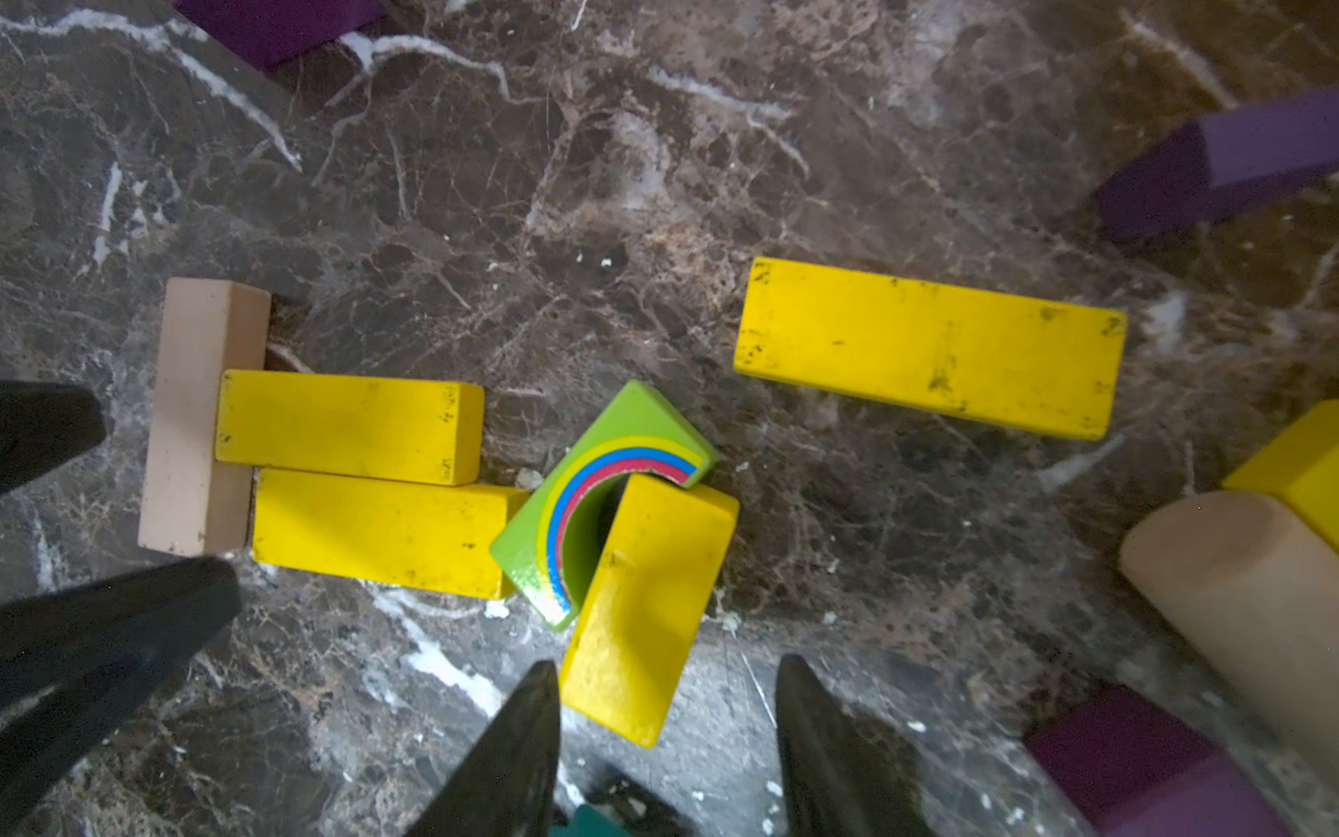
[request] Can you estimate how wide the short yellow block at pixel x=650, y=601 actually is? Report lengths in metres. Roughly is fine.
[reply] 0.03
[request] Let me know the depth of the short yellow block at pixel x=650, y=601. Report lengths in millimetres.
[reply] 118
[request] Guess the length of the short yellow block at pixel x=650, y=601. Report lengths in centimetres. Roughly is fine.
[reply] 6
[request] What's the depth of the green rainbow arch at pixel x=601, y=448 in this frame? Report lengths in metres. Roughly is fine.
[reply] 0.12
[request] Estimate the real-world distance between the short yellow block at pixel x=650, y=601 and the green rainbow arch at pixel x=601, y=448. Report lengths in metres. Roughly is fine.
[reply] 0.04
